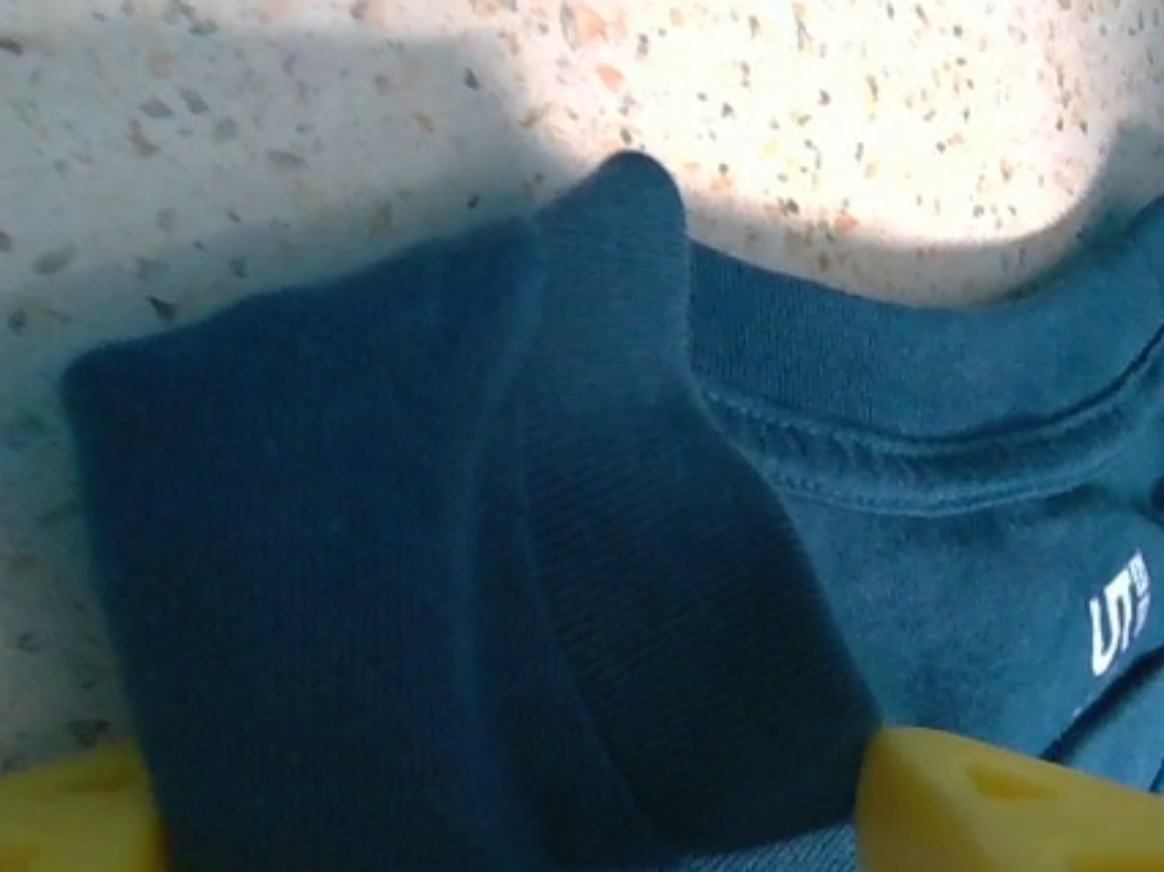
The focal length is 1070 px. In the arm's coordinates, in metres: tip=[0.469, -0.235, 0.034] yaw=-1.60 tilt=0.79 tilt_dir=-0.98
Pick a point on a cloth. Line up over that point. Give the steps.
Cloth: at (534, 548)
Going straight down, the gripper lands at: (552, 780)
Error right in the picture ≈ -0.007 m
Error up in the picture ≈ 0.023 m
Picture right, in the arm's axes = (cos(yaw), sin(yaw)) = (cos(-1.60), sin(-1.60)) = (-0.029, -1.000)
Picture up, in the arm's axes = (-sin(yaw), cos(yaw)) = (1.000, -0.029)
Move = error right · picture right + error up · picture up = -0.007 · (-0.029, -1.000) + 0.023 · (1.000, -0.029) = (0.023, 0.006) m
Goal = tip + move = (0.469, -0.235) + (0.023, 0.006) = (0.492, -0.229) m
Distance to move = √(0.023² + 0.006²) = 0.024 m
Already lined up (within 0.02 m)? 0.024 ≥ 0.02, so no
